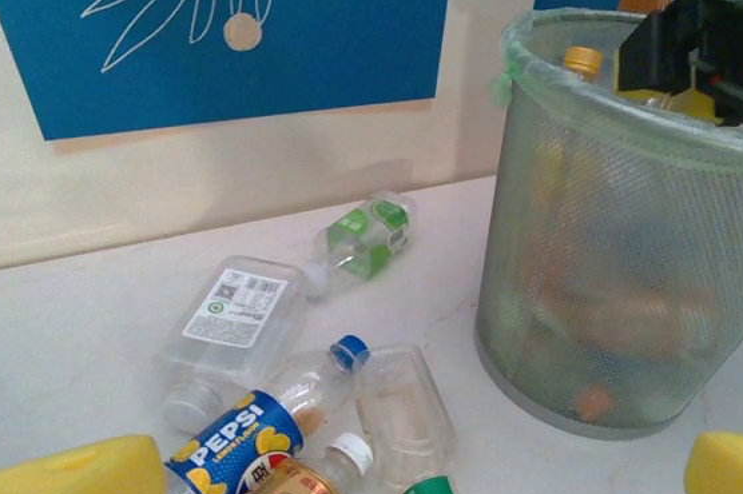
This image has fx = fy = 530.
Swiping the flat white-labelled bottle located at (230, 326) away from the gripper: left or right, from the camera's view?
left

In pixel coordinates where y counts downward from the top row, which of the blue Pepsi bottle located at (249, 439) or the flat white-labelled bottle located at (230, 326) has the larger y value?
the blue Pepsi bottle

